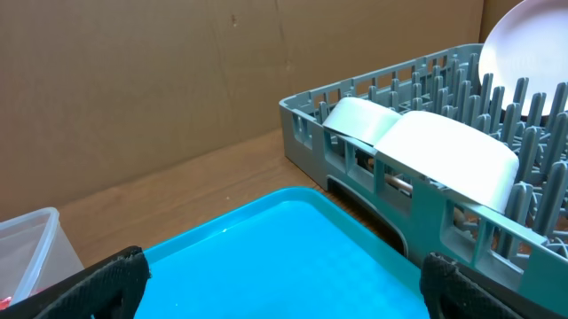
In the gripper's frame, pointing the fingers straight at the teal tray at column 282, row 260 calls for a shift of 2 mm left and 162 mm down.
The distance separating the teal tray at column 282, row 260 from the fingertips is 227 mm.
